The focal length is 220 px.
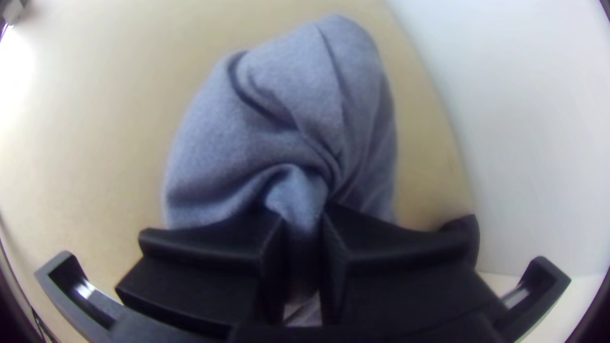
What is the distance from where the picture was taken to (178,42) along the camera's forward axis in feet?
0.56

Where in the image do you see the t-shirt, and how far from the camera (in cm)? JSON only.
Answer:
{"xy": [280, 108], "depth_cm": 8.6}

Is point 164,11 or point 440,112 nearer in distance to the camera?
point 164,11

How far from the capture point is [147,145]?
0.490 feet

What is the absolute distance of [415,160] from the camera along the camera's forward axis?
0.27 meters

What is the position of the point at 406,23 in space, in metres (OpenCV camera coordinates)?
(0.249, -0.304, 0.437)

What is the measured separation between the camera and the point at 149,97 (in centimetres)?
15.4

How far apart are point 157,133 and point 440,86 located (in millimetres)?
547

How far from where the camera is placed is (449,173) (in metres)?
0.30

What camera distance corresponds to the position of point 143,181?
144 mm

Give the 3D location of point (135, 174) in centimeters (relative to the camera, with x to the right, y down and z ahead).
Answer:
(-14.3, 2.4, 14.1)

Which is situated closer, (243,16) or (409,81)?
(243,16)

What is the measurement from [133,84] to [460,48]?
0.57 metres

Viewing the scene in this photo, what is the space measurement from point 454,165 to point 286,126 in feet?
1.13

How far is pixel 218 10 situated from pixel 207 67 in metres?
0.07

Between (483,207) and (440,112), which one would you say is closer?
(440,112)

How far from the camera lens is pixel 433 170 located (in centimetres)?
27.9

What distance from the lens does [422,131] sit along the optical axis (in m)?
0.28
